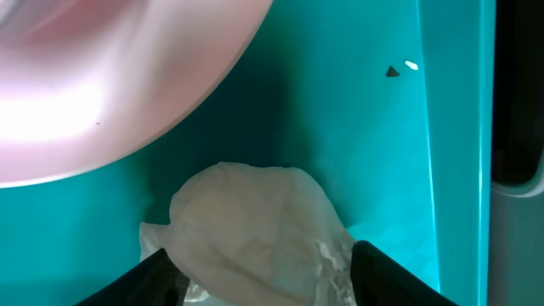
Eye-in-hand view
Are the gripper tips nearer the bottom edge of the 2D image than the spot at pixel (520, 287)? nope
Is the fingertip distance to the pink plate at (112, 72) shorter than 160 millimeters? yep
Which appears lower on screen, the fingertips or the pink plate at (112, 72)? the fingertips
